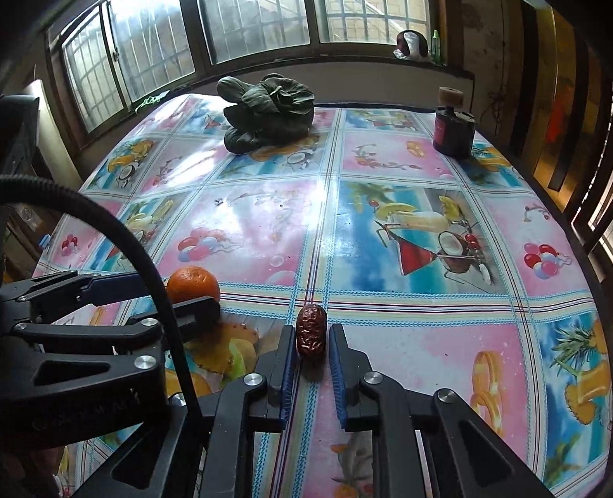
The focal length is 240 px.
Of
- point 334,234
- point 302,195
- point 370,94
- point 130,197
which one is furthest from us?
point 370,94

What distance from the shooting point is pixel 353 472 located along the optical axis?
0.07m

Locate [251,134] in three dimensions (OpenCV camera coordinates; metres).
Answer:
(-0.079, -0.170, 0.317)

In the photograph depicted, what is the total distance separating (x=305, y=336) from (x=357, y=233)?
0.09m

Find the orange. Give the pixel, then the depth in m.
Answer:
(193, 284), 0.127 m

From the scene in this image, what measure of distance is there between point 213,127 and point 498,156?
1.563 ft

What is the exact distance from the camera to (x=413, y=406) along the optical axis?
61 millimetres

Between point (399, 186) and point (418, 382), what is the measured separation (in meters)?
0.18

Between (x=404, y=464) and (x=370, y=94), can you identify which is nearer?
(x=404, y=464)

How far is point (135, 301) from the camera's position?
15.9 cm

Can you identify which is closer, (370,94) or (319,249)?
(319,249)

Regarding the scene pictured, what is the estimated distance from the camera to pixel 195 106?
0.41 metres

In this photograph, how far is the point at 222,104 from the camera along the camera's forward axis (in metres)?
0.42

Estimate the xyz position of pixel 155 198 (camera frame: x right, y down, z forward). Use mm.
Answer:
(-206, -74, 277)

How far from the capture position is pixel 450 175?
0.23 m

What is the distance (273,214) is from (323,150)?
135mm

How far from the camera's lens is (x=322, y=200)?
0.690 feet

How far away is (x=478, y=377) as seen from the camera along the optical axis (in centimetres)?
9.2

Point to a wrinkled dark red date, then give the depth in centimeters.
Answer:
(311,331), 11.7 centimeters
